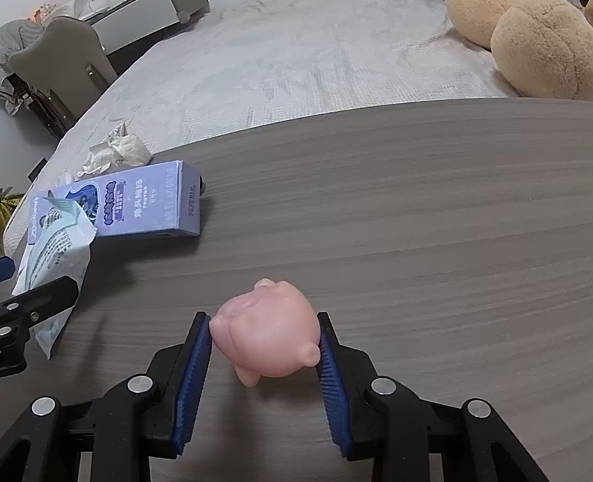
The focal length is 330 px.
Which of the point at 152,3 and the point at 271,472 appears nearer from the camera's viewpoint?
the point at 271,472

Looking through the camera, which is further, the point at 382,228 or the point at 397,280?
the point at 382,228

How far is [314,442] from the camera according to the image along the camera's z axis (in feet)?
0.389

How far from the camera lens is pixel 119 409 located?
61 mm

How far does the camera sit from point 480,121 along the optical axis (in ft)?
0.729

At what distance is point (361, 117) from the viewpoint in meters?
0.253

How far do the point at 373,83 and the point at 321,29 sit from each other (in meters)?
0.410

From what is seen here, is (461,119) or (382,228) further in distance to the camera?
(461,119)

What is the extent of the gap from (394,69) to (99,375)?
0.600m

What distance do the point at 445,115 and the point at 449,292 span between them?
0.530 feet

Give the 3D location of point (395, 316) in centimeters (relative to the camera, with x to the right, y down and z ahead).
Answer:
(4.7, 3.5, 14.7)

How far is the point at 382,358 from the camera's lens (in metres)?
0.136

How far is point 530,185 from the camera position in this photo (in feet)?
0.568

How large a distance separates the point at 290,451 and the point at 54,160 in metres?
0.864

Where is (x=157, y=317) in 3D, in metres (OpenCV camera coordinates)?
(-0.081, 0.045, 0.176)

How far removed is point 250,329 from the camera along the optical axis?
0.327 feet

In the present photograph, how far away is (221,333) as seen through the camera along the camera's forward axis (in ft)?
0.344

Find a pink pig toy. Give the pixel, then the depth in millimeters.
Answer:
[267, 332], 99 millimeters
